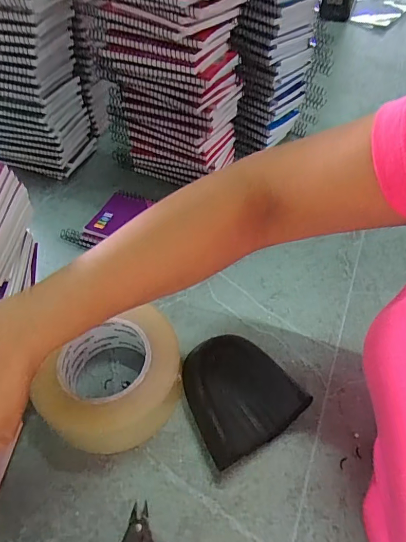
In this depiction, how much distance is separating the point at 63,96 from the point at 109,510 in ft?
1.601

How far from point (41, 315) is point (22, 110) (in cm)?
40.0

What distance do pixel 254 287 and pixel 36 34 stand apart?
0.374 metres

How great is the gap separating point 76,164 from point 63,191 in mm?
47

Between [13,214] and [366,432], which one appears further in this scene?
[366,432]

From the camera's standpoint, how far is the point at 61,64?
511mm

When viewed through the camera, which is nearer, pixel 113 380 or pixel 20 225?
pixel 20 225

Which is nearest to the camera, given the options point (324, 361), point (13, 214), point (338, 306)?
point (13, 214)

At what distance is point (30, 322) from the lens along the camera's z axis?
0.759ft

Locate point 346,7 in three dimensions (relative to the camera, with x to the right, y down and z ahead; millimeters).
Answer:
(379, -694, 1044)

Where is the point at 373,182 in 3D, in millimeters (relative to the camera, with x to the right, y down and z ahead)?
(111, -57, 256)

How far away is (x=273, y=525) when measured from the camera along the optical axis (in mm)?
309

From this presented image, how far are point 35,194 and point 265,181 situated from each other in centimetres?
40.3

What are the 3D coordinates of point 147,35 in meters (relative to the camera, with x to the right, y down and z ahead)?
(-0.061, -0.257, 0.431)

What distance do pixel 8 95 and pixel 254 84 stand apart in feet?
1.077

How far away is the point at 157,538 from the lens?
30.3 centimetres

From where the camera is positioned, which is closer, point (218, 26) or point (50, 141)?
point (218, 26)

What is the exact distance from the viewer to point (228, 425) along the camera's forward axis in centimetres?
33.6

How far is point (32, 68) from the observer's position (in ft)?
1.544

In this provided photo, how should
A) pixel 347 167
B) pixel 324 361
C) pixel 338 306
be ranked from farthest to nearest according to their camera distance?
pixel 338 306
pixel 324 361
pixel 347 167

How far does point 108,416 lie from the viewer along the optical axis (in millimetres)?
316

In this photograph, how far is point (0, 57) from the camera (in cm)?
47.7

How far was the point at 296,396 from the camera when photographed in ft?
1.145
